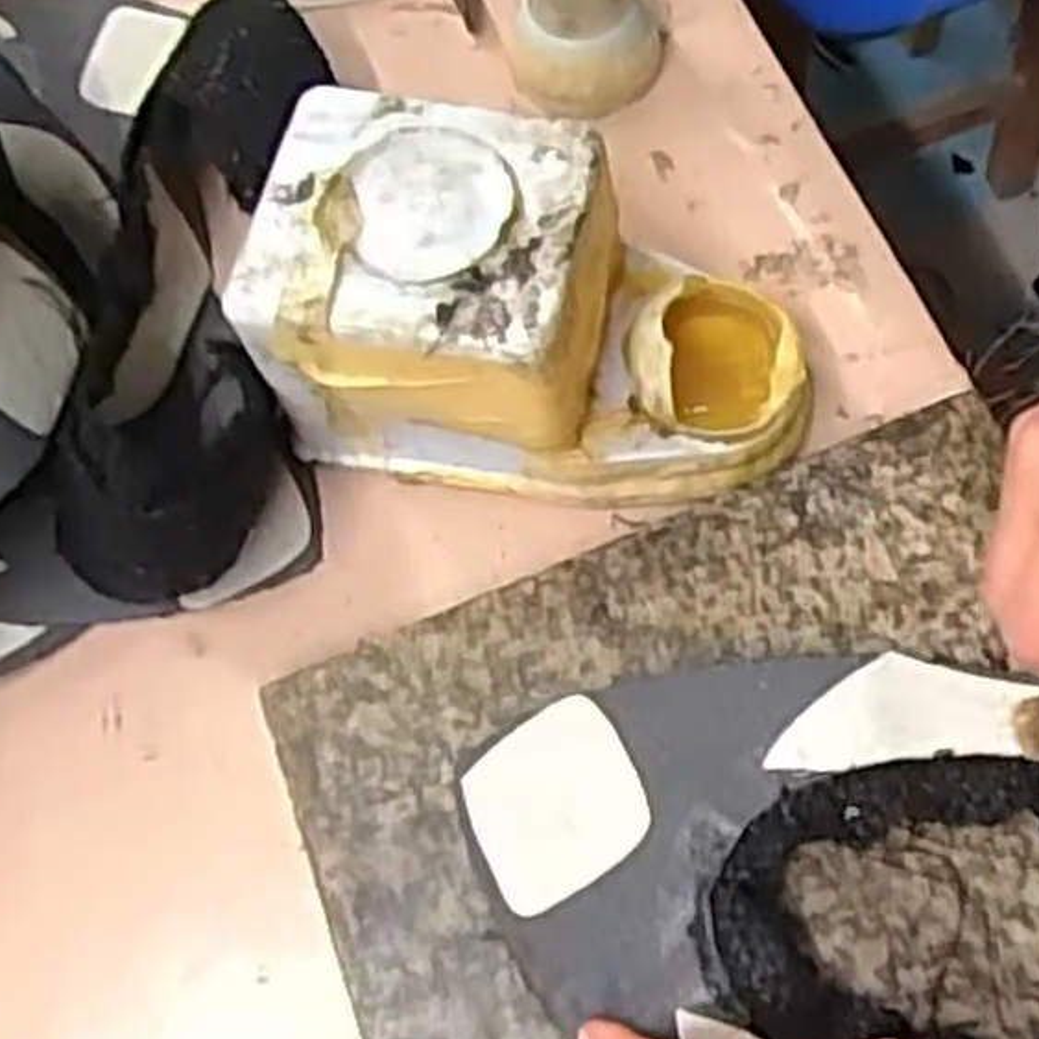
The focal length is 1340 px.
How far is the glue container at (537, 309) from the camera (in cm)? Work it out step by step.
Edges: (223, 286), (811, 368)
Physical size: about 22.8 cm
Apparent size = sqrt((811 - 223)^2 + (368 - 286)^2) = 594 px
Distance from the camera = focal length * physical size / apparent size = 1340 * 22.8 / 594 = 51.4 cm
